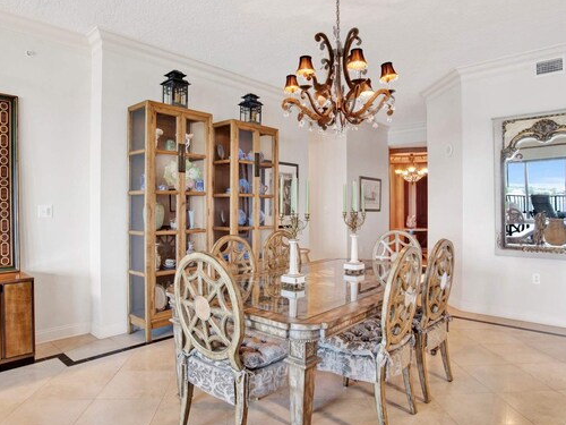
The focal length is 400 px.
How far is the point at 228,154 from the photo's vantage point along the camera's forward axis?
4258mm

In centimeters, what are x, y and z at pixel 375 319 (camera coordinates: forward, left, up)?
(264, -61, -70)

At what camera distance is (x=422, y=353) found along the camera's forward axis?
2405 millimetres

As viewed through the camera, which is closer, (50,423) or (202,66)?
(50,423)

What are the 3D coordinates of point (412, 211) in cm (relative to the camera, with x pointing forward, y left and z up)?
(1066, -343, 3)

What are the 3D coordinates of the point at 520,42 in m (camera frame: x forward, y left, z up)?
(3.82, -2.24, 1.61)

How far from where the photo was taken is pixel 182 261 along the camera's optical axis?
1804mm

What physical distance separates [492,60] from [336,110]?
8.02ft

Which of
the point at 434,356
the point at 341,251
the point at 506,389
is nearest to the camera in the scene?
the point at 506,389

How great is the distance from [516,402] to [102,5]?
3940 millimetres

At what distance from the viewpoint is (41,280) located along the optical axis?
10.9 ft

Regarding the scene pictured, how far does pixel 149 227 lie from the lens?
3.44 meters

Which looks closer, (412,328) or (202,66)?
(412,328)

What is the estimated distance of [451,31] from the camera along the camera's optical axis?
11.6ft

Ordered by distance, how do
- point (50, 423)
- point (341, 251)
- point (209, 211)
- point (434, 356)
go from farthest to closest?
point (341, 251), point (209, 211), point (434, 356), point (50, 423)

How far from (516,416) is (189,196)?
3070mm

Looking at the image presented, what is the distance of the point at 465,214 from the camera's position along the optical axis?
4.59 meters

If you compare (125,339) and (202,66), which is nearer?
(125,339)

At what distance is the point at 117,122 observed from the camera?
3584 mm

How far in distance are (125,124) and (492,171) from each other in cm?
385

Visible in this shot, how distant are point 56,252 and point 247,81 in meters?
2.80

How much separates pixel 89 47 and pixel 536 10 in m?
3.80

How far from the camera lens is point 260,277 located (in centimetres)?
278
